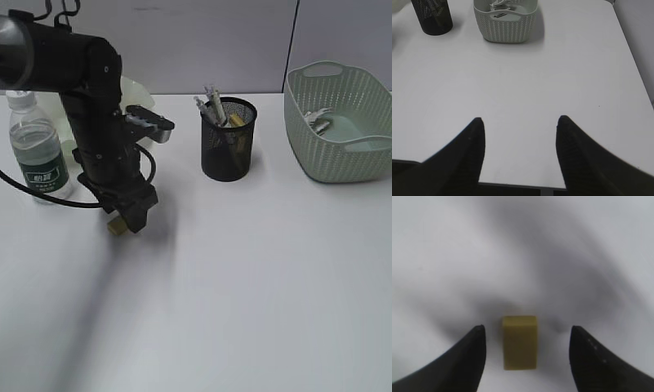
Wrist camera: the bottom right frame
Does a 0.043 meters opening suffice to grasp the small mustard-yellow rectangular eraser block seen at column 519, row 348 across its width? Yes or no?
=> yes
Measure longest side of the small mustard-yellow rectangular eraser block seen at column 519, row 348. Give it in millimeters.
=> about 35 millimeters
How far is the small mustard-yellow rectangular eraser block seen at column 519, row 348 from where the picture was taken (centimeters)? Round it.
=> about 12 centimeters
